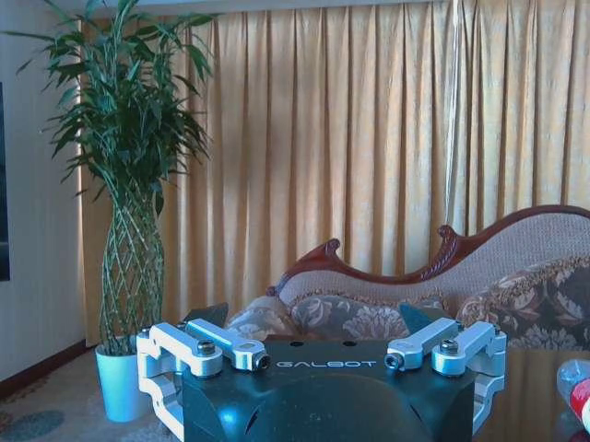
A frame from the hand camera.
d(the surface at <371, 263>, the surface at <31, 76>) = 237 centimetres
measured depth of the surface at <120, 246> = 181 centimetres
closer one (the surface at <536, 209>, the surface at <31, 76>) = the surface at <536, 209>
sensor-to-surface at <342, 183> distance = 237 centimetres
